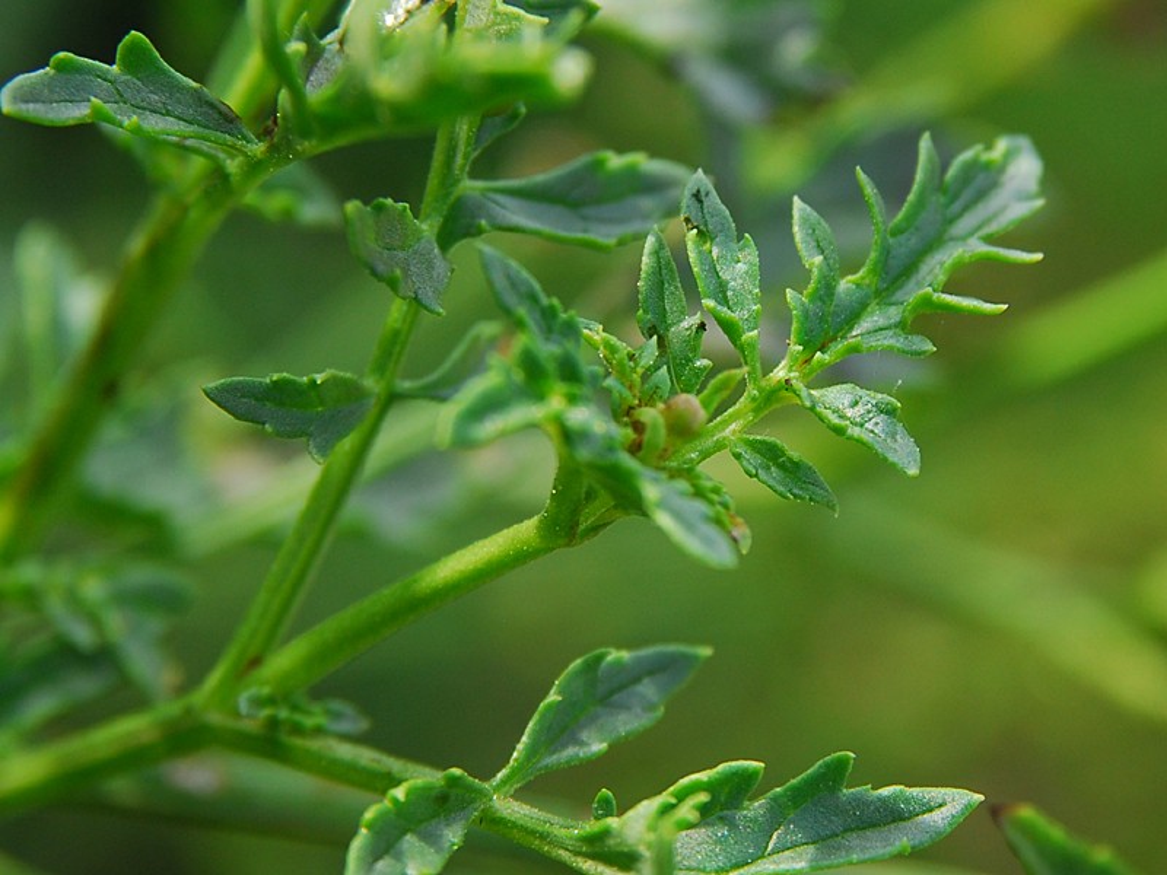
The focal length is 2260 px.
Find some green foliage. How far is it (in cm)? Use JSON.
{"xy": [597, 709], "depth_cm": 12.8}
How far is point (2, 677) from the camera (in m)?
0.167
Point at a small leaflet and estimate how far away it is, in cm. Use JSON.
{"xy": [572, 201], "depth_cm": 14.0}
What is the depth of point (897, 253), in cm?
13.2
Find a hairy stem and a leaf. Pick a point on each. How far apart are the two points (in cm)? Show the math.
Hairy stem: at (404, 605), depth ≈ 12.5 cm
Leaf: at (909, 253), depth ≈ 13.3 cm
Difference in the image plane ≈ 3.5 cm
Depth difference = 13.3 - 12.5 = 0.8 cm
Straight-line distance = √(difference in the image plane² + depth difference²) = √(3.5² + 0.8²) = 3.6 cm
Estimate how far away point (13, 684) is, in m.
0.168
